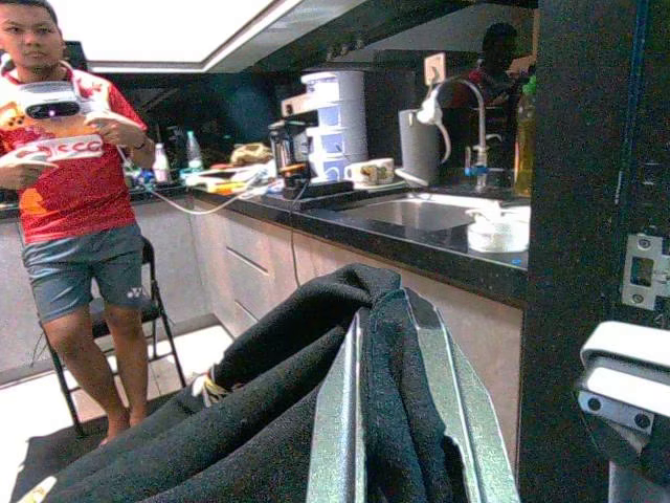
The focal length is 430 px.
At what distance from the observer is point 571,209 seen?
42.9 centimetres

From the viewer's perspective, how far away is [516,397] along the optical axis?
0.540 m

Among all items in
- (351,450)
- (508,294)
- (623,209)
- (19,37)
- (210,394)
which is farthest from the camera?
(19,37)

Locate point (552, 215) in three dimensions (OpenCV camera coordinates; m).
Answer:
(0.228, -0.035, 0.448)

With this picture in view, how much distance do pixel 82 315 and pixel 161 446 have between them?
1.407 metres

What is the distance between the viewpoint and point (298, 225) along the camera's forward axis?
1.026 m

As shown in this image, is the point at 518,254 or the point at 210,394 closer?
the point at 210,394

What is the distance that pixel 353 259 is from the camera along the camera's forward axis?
2.745 feet

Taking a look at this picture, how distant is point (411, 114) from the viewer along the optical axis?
1254mm

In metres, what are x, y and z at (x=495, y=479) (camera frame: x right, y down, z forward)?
(0.023, 0.033, 0.060)

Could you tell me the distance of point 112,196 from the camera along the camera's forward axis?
4.455 feet

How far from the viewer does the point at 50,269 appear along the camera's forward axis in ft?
4.104

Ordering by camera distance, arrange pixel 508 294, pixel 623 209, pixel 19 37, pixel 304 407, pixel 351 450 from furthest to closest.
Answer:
pixel 19 37
pixel 508 294
pixel 623 209
pixel 304 407
pixel 351 450

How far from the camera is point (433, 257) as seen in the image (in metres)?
0.622

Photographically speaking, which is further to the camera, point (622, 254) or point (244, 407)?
point (622, 254)

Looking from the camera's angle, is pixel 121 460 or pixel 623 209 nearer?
pixel 121 460

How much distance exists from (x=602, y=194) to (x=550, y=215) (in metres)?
0.057

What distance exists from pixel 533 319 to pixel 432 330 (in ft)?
1.485

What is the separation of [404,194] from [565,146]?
0.908 meters

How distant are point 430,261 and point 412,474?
0.577 meters

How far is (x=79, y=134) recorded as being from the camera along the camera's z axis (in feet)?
4.224

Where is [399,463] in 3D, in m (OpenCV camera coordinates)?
(0.010, 0.034, 0.066)
